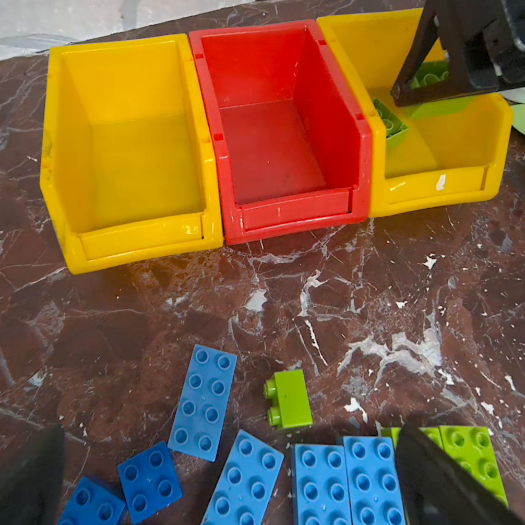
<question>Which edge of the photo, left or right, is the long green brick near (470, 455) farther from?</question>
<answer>Left.</answer>
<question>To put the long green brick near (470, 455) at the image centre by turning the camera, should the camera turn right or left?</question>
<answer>Right.</answer>
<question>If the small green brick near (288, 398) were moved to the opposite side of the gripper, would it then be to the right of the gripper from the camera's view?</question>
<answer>No.</answer>
